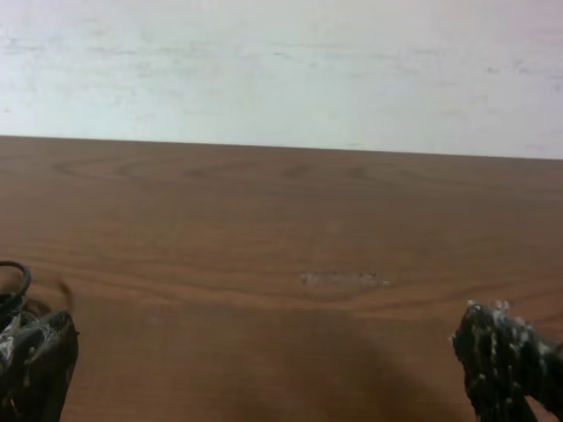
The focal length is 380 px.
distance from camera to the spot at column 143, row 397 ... 249 millimetres
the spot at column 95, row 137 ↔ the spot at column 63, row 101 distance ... 70 millimetres
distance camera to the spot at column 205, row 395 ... 253 millimetres
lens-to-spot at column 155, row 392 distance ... 252 millimetres
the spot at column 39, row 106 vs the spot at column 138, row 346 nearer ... the spot at column 138, row 346
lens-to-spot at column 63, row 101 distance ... 573 millimetres
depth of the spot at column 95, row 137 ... 604 millimetres
